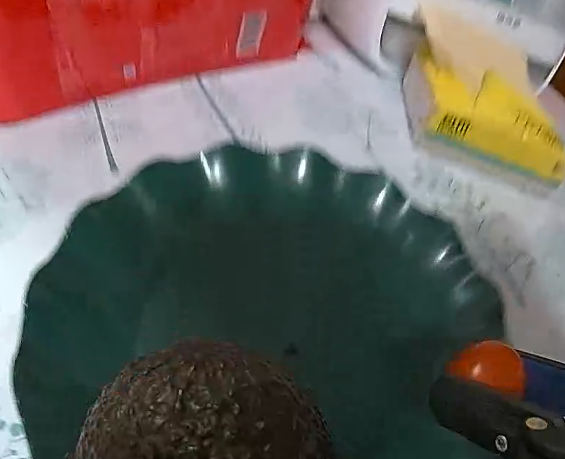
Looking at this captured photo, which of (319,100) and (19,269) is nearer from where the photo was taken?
(19,269)

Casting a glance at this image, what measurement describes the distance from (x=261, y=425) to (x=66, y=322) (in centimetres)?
13.3

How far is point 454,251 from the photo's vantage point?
23.9 cm

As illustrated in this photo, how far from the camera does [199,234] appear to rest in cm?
23.2

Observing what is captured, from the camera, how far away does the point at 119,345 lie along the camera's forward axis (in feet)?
0.60

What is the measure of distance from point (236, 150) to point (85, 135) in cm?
11.4

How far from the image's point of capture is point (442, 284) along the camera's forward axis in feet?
0.76

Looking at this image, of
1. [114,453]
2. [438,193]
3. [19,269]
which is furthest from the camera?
[438,193]

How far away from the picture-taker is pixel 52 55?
0.834 feet

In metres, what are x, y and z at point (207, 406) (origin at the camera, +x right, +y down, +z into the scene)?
(-0.014, 0.034, 0.078)

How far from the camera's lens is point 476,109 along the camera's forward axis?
12.09 inches

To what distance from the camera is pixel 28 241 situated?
220mm

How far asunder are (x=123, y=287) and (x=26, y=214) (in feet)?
0.29

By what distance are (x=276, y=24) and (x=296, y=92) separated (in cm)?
6.2

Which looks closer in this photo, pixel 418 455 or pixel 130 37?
pixel 418 455

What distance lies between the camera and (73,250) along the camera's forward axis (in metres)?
0.19

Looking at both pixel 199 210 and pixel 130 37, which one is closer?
pixel 199 210

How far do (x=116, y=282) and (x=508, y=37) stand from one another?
0.40 meters

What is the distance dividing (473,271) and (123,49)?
266 millimetres

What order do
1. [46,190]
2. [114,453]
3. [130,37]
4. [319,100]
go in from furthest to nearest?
[319,100]
[130,37]
[46,190]
[114,453]

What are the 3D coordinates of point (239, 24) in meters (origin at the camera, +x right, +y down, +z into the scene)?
(-0.026, -0.164, 0.325)

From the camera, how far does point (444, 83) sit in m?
0.32

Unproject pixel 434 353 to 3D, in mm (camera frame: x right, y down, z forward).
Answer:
(80, 59, 213)
